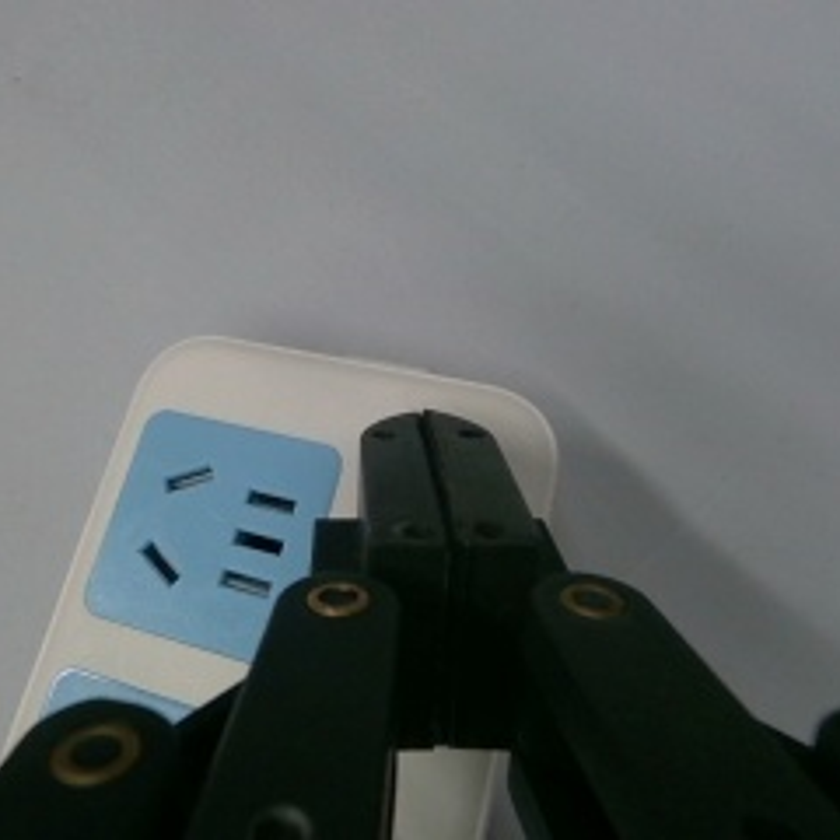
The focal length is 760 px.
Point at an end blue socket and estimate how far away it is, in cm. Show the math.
Position in the image: (211, 526)
Opposite edges: (177, 638), (247, 429)
Span in the image = √((247 − 177)² + (638 − 429)²) = 220 px
True span ≈ 3.3 cm
Distance = focal length × true span ÷ span in the image = 760 × 3.3 ÷ 220 = 11.4 cm
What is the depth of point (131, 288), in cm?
17.0
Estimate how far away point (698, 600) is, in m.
0.126
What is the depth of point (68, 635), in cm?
11.5
